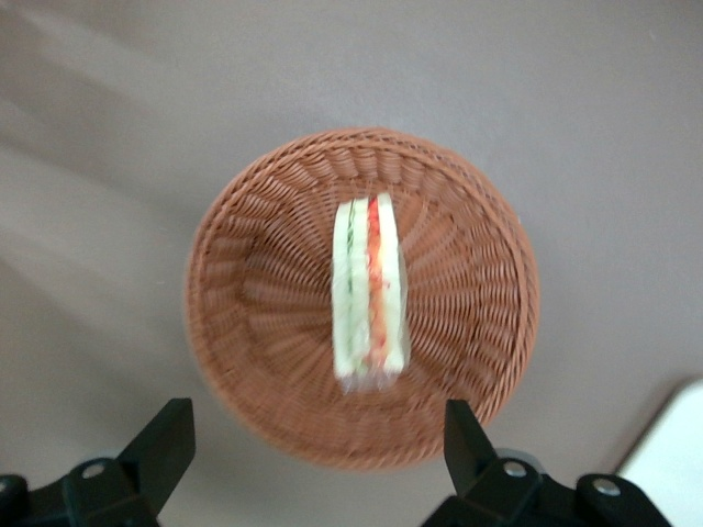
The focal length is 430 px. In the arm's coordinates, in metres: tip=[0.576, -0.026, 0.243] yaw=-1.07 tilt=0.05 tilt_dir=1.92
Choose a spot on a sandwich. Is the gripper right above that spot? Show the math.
Sandwich: pixel (369, 292)
Going straight down, the gripper lands at: (346, 314)
Gap right in the picture ≈ 0.016 m
Gap up in the picture ≈ 0.013 m
Picture right, in the arm's axes = (cos(yaw), sin(yaw)) = (cos(-1.07), sin(-1.07)) = (0.480, -0.877)
Picture up, in the arm's axes = (-sin(yaw), cos(yaw)) = (0.877, 0.480)
Move = gap right × picture right + gap up × picture up = 0.016 × (0.480, -0.877) + 0.013 × (0.877, 0.480) = (0.019, -0.008) m
New position = tip + move = (0.576, -0.026) + (0.019, -0.008) = (0.595, -0.034) m
Distance to move = √(0.019² + (-0.008)²) = 0.021 m
Lined up (within 0.02 m)? 0.021 ≥ 0.02, so no
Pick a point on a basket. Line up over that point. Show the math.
Basket: pixel (241, 328)
Going straight down, the gripper lands at: (346, 314)
Gap right in the picture ≈ -0.105 m
Gap up in the picture ≈ -0.038 m
Picture right, in the arm's axes = (cos(yaw), sin(yaw)) = (cos(-1.07), sin(-1.07)) = (0.480, -0.877)
Picture up, in the arm's axes = (-sin(yaw), cos(yaw)) = (0.877, 0.480)
Move = gap right × picture right + gap up × picture up = -0.105 × (0.480, -0.877) + (-0.038) × (0.877, 0.480) = (-0.084, 0.074) m
New position = tip + move = (0.576, -0.026) + (-0.084, 0.074) = (0.492, 0.048) m
Distance to move = √((-0.084)² + 0.074²) = 0.112 m
Lined up to begin with (within 0.02 m)? 0.112 ≥ 0.02, so no
